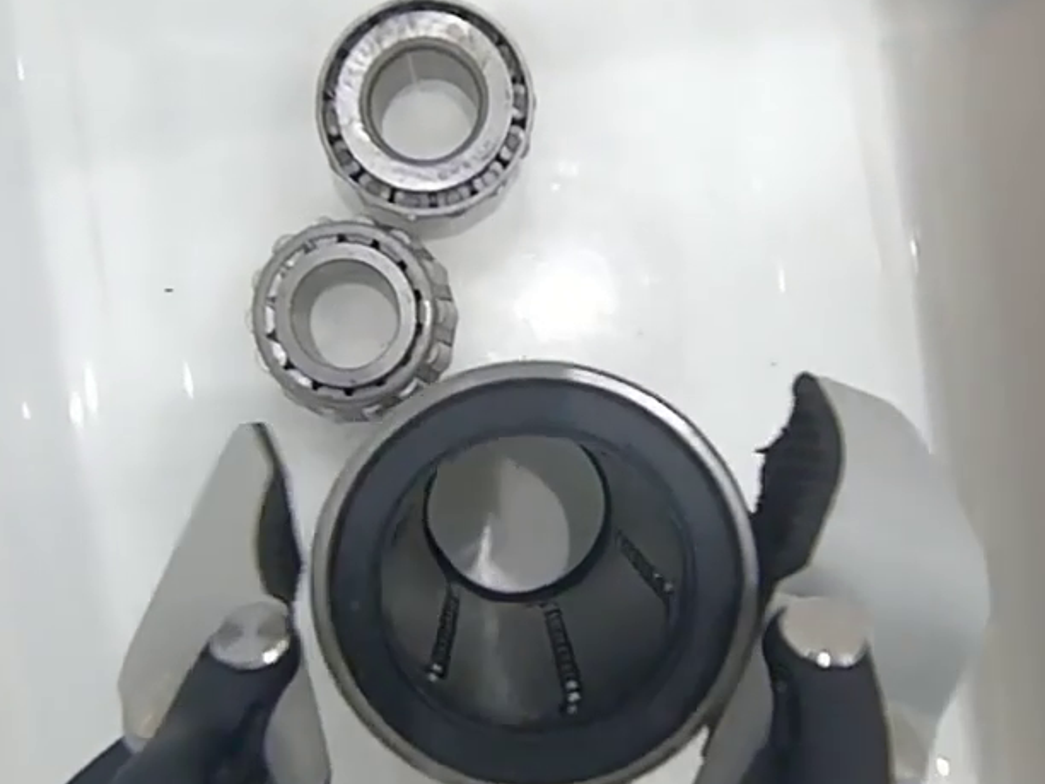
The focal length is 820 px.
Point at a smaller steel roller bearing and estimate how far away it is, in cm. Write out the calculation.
Position in the image: (340, 255)
Edges: (262, 356), (447, 275)
Span in the image = sqrt((447 - 262)**2 + (356 - 275)**2) = 202 px
Actual span ~ 3.6 cm
Depth = focal length * actual span / span in the image = 820 * 3.6 / 202 = 14.6 cm
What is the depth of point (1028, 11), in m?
0.120
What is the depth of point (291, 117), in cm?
15.7
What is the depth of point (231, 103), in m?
0.157
